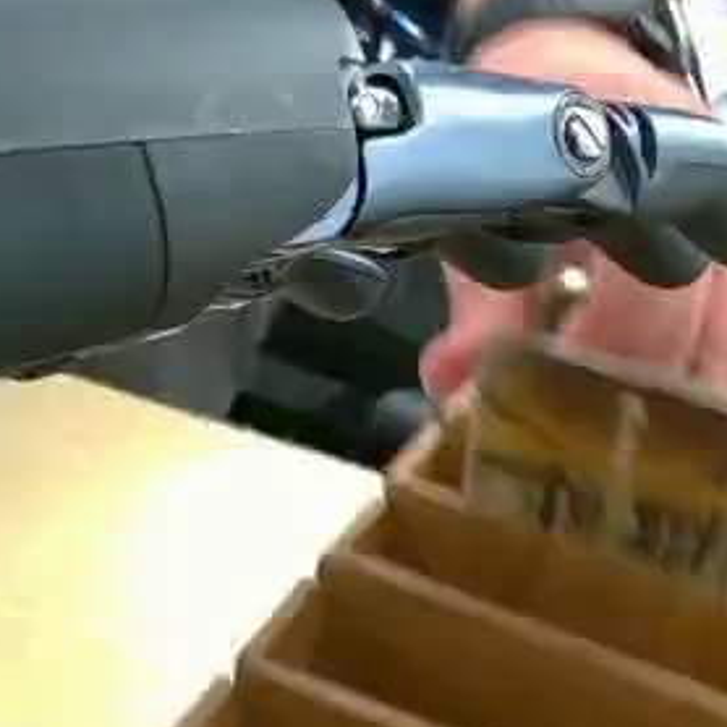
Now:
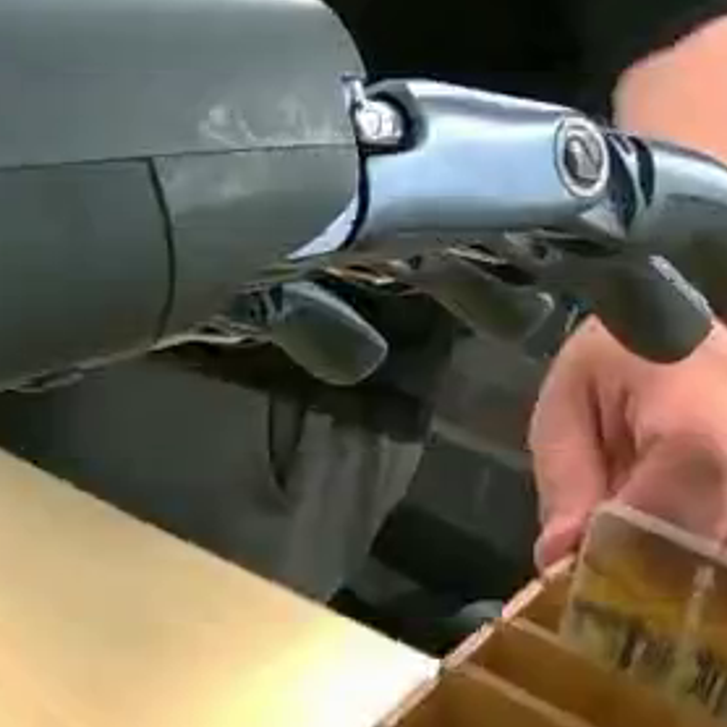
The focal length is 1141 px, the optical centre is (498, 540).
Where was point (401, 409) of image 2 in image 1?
hidden
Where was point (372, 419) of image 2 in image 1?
hidden
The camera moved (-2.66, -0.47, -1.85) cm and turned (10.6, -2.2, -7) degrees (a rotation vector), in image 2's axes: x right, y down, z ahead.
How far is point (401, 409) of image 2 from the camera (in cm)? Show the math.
Same point in image 1: hidden, so can't triangulate
Depth by eye ≈ 61.0 cm
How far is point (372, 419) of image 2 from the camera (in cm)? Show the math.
Same point in image 1: hidden, so can't triangulate
Depth by eye ≈ 59.8 cm
